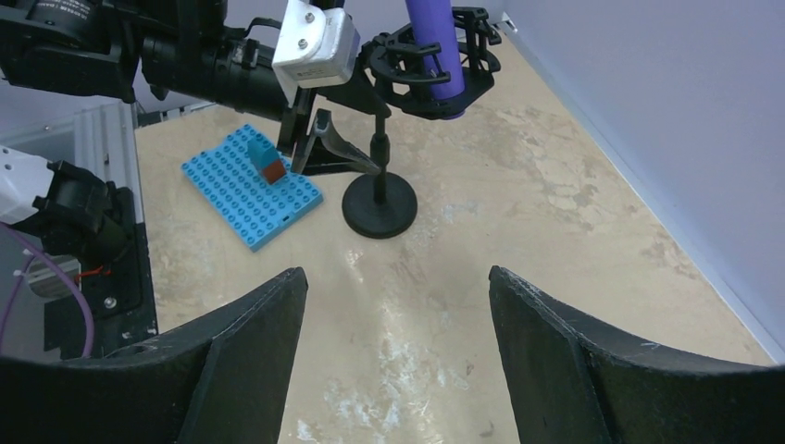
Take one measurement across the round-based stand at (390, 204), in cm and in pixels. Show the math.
Real span ≈ 10.9 cm
Edge pixels: (342, 211), (417, 201)
Apparent span = √((417 − 342)² + (211 − 201)²) = 76 px
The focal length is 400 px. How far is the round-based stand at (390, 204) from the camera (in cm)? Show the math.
Distance = focal length × real span ÷ apparent span = 400 × 10.9 ÷ 76 = 57.4 cm
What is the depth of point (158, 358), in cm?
6.4
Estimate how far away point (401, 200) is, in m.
0.587
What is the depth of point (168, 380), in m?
0.065
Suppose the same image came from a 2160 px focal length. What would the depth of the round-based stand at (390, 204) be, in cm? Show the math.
Distance = focal length × real span ÷ apparent span = 2160 × 10.9 ÷ 76 = 309.8 cm
